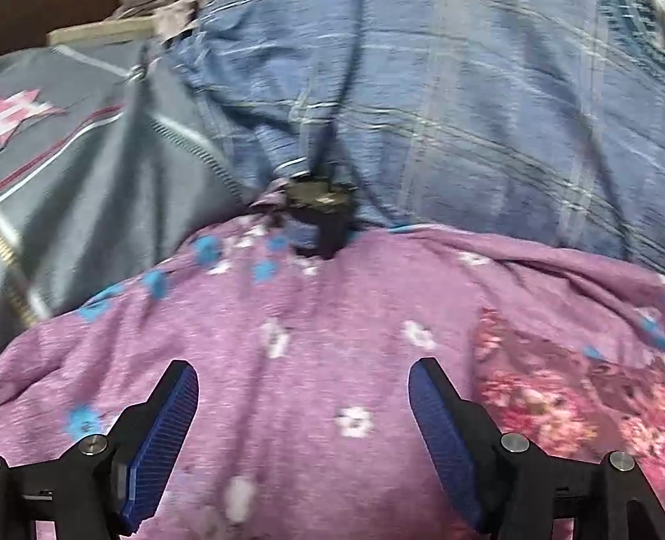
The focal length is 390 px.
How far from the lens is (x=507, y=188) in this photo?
33.1 centimetres

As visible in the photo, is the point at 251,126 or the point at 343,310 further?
the point at 251,126

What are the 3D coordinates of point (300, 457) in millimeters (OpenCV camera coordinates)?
(-15, 94, 181)

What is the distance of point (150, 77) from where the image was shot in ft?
1.179

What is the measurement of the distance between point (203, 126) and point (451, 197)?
0.249 meters

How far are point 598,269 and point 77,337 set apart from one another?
415mm

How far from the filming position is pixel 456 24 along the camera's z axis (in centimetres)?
30.9

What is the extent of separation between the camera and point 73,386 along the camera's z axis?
187 millimetres

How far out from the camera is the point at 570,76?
0.281 m

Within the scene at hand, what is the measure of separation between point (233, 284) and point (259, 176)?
0.500ft

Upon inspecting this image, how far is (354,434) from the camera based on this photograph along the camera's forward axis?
194mm

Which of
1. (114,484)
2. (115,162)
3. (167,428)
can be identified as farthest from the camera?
(115,162)

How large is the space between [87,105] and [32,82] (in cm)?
9.6

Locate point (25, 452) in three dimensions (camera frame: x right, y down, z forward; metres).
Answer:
(-0.158, 0.098, 0.144)

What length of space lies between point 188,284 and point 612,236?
1.214 ft

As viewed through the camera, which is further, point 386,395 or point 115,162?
point 115,162

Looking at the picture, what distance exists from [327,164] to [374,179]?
0.163 feet

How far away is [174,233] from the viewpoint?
0.999ft

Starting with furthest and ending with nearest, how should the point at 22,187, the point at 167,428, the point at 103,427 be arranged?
the point at 22,187 > the point at 103,427 > the point at 167,428

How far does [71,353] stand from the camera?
0.658 ft

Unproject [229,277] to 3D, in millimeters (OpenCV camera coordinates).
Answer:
(-77, 6, 291)

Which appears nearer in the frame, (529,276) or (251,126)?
(529,276)

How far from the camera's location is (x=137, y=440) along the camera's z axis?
7.3 centimetres
